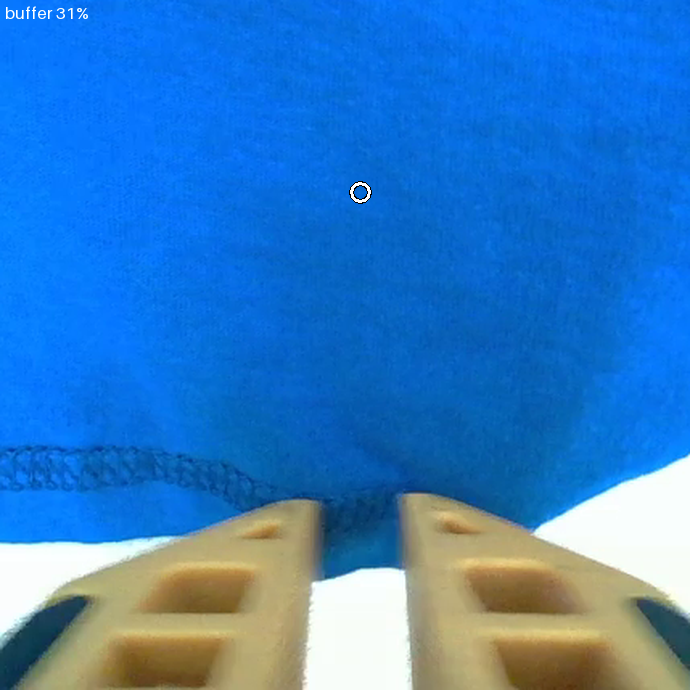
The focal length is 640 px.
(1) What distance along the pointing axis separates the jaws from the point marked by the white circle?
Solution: Approximately 33 mm.
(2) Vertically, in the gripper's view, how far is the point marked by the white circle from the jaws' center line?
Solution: 41 mm up relative to the gripper axis.
